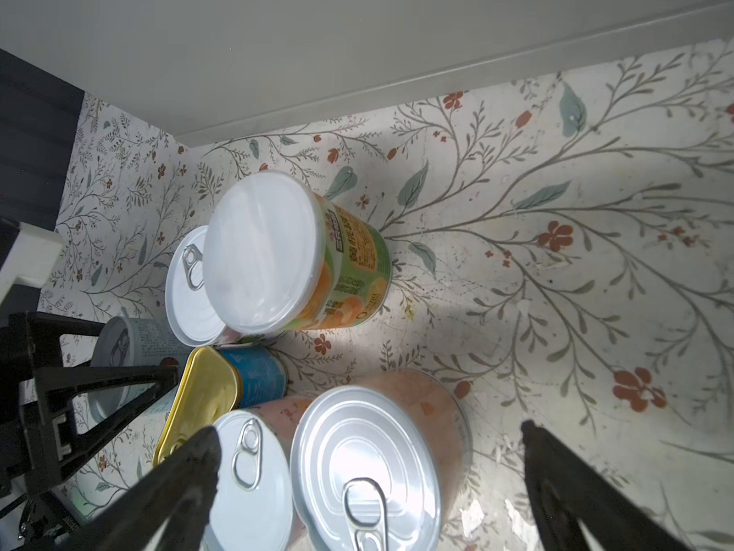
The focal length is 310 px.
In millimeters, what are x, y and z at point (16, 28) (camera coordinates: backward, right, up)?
(-198, -223, 148)

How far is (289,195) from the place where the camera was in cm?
14.3

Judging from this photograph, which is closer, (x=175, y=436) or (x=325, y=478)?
(x=325, y=478)

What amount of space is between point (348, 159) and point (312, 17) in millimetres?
89

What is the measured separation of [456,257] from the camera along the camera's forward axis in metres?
0.188

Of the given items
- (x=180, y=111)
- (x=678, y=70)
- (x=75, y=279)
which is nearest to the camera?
(x=678, y=70)

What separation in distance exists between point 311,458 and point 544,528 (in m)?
0.101

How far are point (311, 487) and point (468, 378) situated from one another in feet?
0.317

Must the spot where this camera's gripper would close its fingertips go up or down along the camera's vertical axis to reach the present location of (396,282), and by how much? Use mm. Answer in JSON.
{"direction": "up", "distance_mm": 44}

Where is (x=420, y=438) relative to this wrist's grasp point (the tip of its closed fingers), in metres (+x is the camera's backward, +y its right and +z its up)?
(-0.029, 0.021, -0.013)

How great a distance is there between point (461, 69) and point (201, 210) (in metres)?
0.272

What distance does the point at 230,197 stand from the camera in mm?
160

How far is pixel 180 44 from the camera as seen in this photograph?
7.55 inches

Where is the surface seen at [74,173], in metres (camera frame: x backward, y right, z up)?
(-0.495, -0.461, 0.151)

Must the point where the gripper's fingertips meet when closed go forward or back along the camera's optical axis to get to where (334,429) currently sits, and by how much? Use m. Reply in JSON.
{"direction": "forward", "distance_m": 0.050}

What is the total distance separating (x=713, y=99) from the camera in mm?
138

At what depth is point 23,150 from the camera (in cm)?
50.4

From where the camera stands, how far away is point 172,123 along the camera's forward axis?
298 millimetres

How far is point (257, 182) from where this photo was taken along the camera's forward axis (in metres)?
0.152

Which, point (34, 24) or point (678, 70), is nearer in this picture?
point (678, 70)

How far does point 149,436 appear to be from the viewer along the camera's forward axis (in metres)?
0.316

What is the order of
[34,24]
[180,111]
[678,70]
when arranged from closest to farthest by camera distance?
[678,70] → [34,24] → [180,111]

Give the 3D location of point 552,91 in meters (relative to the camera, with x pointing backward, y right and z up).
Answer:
(-0.172, 0.106, 0.099)

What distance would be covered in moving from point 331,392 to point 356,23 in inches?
6.92

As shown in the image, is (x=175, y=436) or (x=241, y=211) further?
(x=175, y=436)

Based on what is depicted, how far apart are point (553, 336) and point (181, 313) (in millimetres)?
231

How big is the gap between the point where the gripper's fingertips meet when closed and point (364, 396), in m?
0.043
